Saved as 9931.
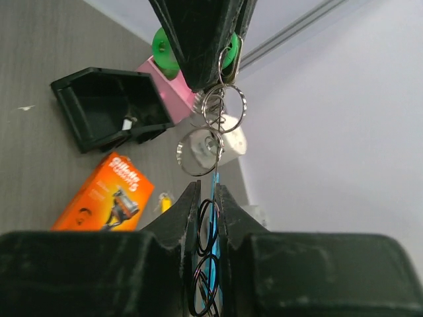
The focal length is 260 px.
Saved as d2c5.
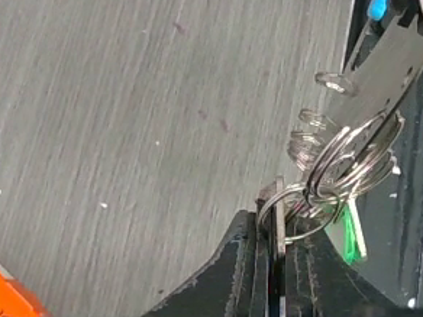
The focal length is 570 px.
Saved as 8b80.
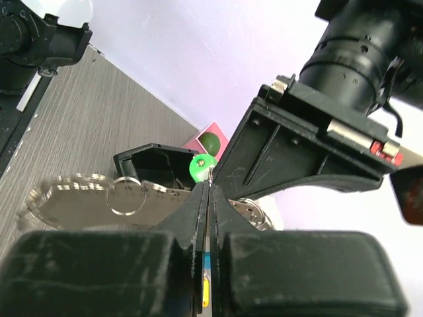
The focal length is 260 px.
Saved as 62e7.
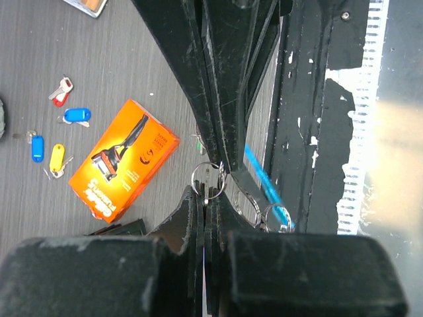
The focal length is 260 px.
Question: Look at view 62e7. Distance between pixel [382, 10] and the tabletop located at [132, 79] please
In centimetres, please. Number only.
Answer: 37.5

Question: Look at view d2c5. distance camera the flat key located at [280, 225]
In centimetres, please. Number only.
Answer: 12.2

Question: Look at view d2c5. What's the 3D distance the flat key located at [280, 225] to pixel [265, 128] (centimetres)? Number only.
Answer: 24.6

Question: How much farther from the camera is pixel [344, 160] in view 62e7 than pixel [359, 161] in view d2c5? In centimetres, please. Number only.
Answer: 23.9

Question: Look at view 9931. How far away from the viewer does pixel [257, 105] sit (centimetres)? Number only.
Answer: 87.1

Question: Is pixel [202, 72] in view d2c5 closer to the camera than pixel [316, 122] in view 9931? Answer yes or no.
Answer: yes

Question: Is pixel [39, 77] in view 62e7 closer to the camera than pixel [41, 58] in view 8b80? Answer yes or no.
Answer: no

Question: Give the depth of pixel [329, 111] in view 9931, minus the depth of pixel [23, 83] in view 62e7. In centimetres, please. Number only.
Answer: 26.1

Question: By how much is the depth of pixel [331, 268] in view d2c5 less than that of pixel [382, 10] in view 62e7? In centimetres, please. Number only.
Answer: 24.6

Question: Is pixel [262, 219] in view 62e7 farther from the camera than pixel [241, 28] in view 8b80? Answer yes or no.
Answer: no

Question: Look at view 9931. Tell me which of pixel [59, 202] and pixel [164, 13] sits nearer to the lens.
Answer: pixel [164, 13]

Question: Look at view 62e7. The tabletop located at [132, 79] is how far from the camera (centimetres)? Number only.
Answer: 42.1

